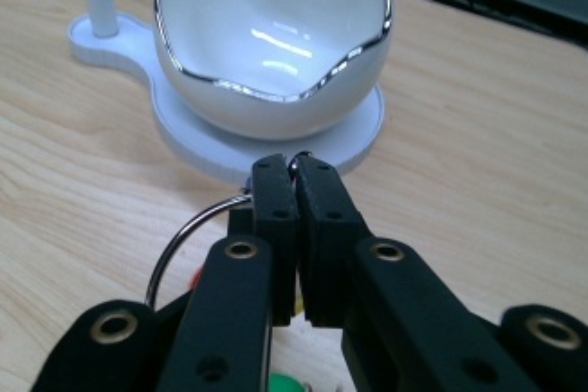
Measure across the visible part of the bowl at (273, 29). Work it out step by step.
Real size: about 12.2 cm
Edges: (156, 49), (386, 49)
Apparent size = 386 - 156 = 230 px
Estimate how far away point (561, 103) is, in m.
0.327
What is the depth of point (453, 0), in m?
1.745
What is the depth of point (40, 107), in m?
0.275
